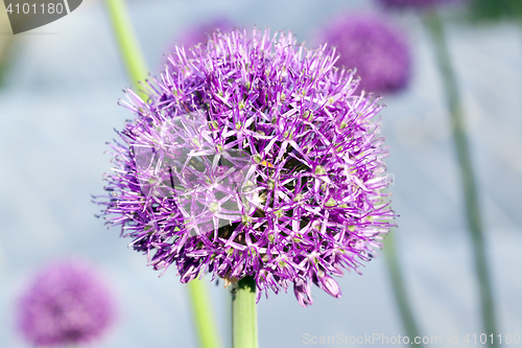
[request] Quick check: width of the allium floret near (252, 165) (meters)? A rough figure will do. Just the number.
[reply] 0.10
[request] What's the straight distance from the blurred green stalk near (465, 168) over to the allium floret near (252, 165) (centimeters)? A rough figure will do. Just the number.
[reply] 25
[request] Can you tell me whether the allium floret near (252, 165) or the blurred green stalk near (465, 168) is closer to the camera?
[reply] allium floret
